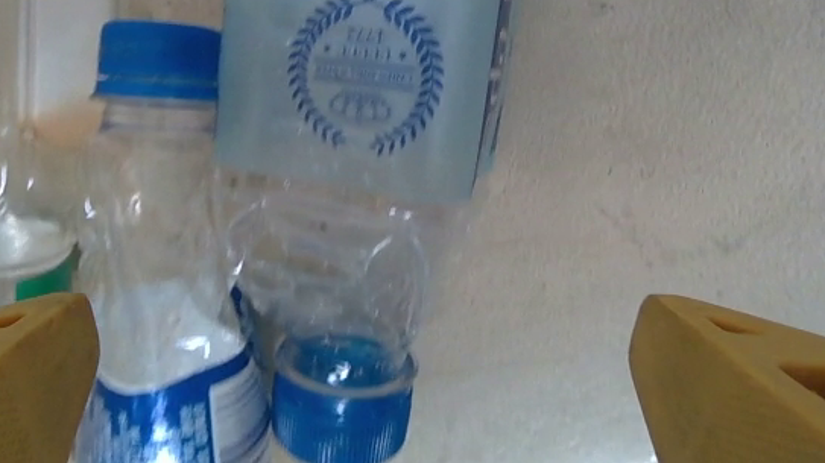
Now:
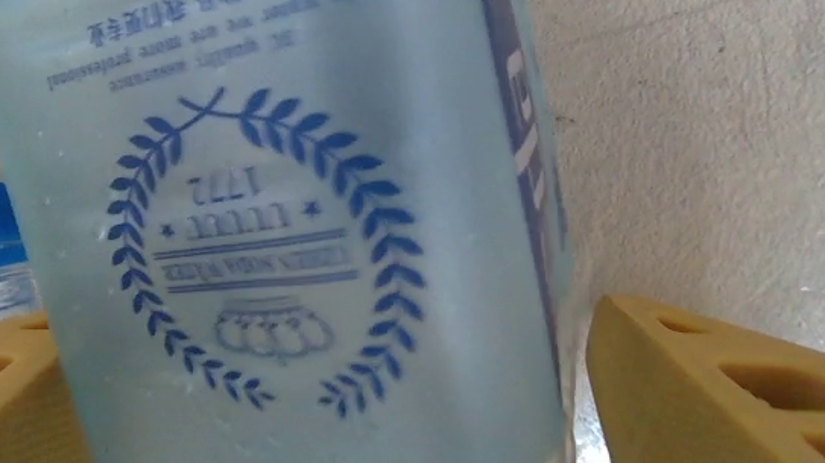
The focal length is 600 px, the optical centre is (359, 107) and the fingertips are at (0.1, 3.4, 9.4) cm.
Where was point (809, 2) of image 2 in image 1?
out of view
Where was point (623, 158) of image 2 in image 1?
[646, 32]
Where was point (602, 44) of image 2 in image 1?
out of view
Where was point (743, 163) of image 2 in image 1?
[728, 32]
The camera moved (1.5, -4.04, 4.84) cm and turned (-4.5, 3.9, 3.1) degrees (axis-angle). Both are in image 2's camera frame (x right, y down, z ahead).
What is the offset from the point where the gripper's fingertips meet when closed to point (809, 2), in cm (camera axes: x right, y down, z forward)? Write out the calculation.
Match in image 1: out of view, so can't triangulate
Depth by eye ≈ 8.4 cm
Right of the camera = (x - centre x) · depth / focal length = (809 - 359) · 8.4 / 600 = 6.3 cm
Down from the camera = (y - centre y) · depth / focal length = (2 - 107) · 8.4 / 600 = -1.5 cm
Offset = (right, down, depth) - fingertips = (6.3, -1.5, 8.4) - (0.1, 3.4, 9.4) = (6.2, -4.9, -1.0) cm
Between the fingers? no
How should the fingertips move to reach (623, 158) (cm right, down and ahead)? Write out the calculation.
Match in image 1: (646, 32)
Lens distortion: small
Without the rotation = (646, 32) rotated by (4.5, -3.9, -3.1) degrees = (595, -28)
Parallax in y = -28 - 158 = -186 px
Pixels from centre = -28 - 107 = -135 px
Depth = (focal length · move down - pixels from centre · move ahead) / parallax = (600 · (-4.04) - (-135) · 4.84) / (-186) = (-2424 - (-653.4)) / (-186) = -1770.6 / (-186) = 9.5 cm
Right of the camera = (x - centre x) · depth / focal length = (623 - 359) · 9.5 / 600 = 4.2 cm
Down from the camera = (y - centre y) · depth / focal length = (158 - 107) · 9.5 / 600 = 0.8 cm
Offset = (right, down, depth) - fingertips = (4.2, 0.8, 9.5) - (0.1, 3.4, 9.4) = (4.1, -2.6, 0.1) cm
Between the fingers? no
